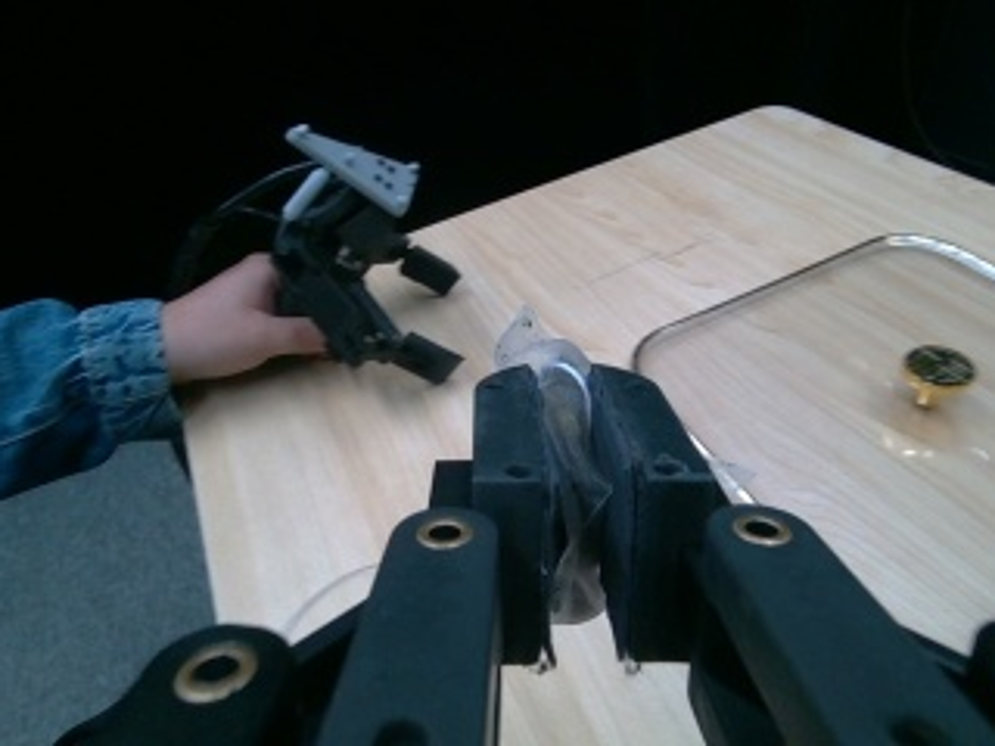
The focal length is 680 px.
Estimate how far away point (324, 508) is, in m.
0.366
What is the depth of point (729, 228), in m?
0.513
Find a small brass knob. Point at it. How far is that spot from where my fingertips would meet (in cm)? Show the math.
Where the fingertips would meet: at (556, 412), depth ≈ 11.2 cm
Small brass knob: at (937, 365), depth ≈ 34.4 cm
Forward = object depth - fingertip depth = 34.4 - 11.2 = 23.2 cm
Right of the fingertips ≈ 21.4 cm
Down from the fingertips ≈ -1.0 cm
Total distance = √(forward² + right² + down²) = √(23.2² + 21.4² + (-1.0)²) = 31.6 cm
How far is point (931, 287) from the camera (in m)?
0.431
